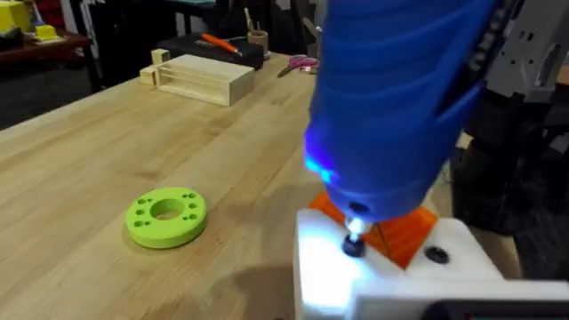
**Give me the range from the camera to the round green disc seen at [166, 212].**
About 39.1 cm

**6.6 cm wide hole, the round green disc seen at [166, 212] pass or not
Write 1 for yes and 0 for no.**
0

